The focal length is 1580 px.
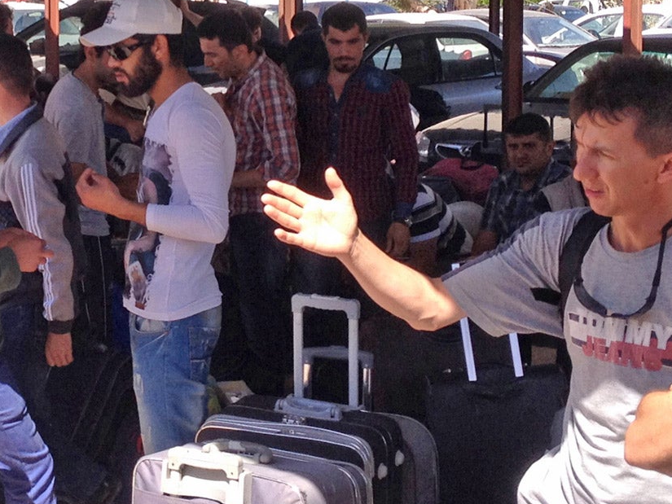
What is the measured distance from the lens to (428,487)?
457 centimetres

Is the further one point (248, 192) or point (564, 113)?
point (564, 113)

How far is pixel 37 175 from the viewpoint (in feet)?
16.7

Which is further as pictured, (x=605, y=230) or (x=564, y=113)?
(x=564, y=113)

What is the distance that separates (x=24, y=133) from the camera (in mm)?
5142

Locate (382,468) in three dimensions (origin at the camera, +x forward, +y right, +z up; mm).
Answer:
(4355, 124, -591)

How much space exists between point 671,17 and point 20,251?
2118 cm

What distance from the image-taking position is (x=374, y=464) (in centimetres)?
430

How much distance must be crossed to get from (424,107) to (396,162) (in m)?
6.56

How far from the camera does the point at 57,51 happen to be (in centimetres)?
1533

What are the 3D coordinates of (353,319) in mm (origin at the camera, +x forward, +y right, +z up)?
(4565, 47, -194)

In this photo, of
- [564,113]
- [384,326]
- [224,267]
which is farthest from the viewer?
[564,113]

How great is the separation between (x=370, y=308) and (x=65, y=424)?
161 cm

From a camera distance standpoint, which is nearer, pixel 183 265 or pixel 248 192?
pixel 183 265

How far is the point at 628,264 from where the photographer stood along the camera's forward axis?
10.7 ft

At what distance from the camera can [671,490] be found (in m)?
3.14

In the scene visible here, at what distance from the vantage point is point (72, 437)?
596 cm

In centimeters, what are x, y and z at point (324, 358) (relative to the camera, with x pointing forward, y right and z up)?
(557, -4, -37)

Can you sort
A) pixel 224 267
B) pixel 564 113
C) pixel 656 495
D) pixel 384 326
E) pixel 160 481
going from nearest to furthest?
pixel 656 495 → pixel 160 481 → pixel 384 326 → pixel 224 267 → pixel 564 113

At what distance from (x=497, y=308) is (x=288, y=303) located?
3.58m

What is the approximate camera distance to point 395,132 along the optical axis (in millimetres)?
7296

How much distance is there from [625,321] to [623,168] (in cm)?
31

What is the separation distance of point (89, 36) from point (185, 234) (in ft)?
2.94
